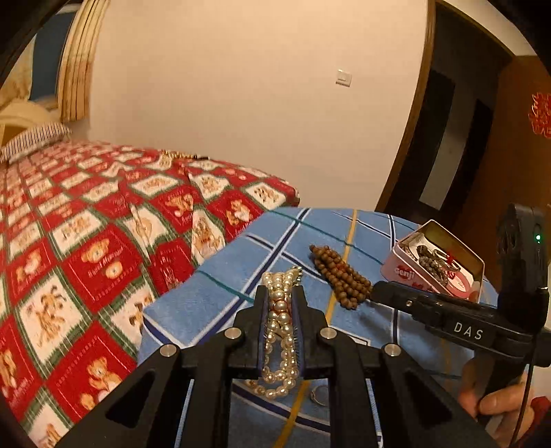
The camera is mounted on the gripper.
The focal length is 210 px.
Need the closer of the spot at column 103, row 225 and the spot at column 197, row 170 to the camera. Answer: spot at column 103, row 225
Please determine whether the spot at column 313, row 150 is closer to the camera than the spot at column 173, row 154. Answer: no
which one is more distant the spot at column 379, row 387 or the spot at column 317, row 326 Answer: spot at column 317, row 326
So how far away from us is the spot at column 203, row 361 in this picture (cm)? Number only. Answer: 6.1
